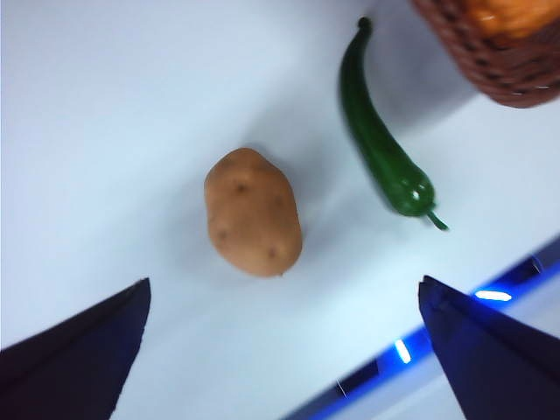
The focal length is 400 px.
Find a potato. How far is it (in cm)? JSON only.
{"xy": [252, 213], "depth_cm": 24.9}
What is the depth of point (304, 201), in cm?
31.2
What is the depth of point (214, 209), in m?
0.261
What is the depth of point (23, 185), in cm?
34.1
